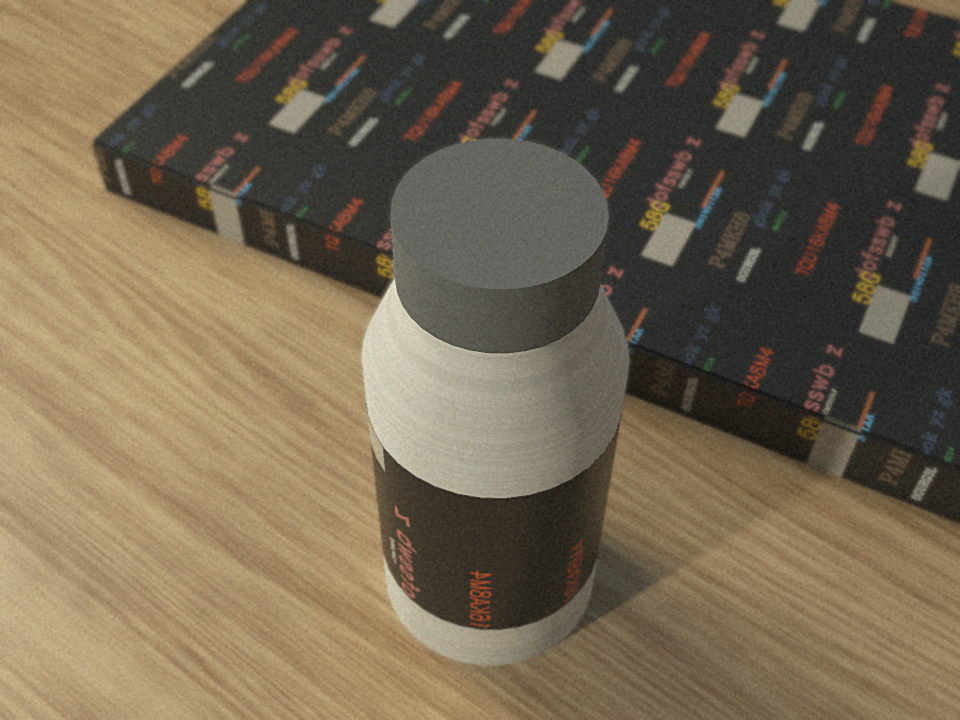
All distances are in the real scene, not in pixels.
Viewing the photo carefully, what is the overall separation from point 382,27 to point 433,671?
0.184 meters

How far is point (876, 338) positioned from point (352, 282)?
0.122 meters

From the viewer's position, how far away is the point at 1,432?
0.259m

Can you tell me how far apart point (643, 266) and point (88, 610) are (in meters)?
0.140

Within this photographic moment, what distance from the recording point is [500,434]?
0.169m

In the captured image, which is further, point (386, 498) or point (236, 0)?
point (236, 0)

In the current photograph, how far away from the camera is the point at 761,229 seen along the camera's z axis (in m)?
0.277

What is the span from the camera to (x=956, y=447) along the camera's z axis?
0.779ft

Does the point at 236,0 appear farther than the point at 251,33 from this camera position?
Yes

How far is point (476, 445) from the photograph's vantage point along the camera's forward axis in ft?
0.560

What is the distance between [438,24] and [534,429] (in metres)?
0.190

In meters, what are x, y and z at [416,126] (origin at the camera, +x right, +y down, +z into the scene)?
(-0.016, -0.060, 0.300)

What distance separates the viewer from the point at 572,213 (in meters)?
0.161

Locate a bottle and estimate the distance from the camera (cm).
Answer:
[494, 398], 16.7 cm

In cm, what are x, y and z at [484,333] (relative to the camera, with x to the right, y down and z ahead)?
(0.1, -0.4, 15.9)

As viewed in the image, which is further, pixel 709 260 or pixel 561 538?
pixel 709 260

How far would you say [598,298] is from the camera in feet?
0.566

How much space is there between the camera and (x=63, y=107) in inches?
12.99
